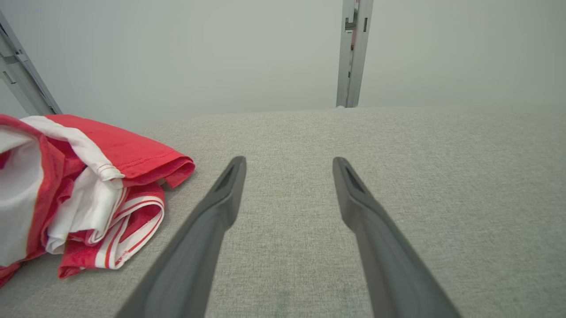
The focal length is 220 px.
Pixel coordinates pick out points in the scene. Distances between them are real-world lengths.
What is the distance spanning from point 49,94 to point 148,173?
0.85 m

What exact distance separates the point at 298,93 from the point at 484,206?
0.57 m

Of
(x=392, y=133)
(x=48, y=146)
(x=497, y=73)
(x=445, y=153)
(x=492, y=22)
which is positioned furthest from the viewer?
(x=497, y=73)

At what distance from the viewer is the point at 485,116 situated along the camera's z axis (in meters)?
0.36

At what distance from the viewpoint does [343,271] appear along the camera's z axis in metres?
0.17

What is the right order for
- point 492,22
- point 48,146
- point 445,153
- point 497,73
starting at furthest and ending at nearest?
1. point 497,73
2. point 492,22
3. point 445,153
4. point 48,146

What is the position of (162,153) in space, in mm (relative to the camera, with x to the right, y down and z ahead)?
(-138, 3, 241)

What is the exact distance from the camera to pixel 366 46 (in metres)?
0.62

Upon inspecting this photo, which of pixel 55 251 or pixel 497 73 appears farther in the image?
pixel 497 73

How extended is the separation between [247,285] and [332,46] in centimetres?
63.2

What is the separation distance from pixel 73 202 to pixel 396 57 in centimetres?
76.3

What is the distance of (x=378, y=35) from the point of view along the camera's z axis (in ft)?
1.96

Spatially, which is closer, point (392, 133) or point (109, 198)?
point (109, 198)

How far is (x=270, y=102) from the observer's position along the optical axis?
0.72 m

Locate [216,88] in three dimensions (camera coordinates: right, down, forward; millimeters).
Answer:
(-219, -203, 691)

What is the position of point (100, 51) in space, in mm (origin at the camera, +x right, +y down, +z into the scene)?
(-559, -304, 624)

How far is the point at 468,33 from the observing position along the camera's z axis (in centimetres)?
58.8

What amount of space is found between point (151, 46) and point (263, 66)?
0.34 m

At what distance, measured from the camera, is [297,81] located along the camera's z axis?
678 mm

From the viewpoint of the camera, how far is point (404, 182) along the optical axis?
0.24 metres

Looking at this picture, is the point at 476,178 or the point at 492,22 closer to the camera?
the point at 476,178

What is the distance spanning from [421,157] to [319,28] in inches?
18.93

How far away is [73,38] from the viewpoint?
60.0 centimetres
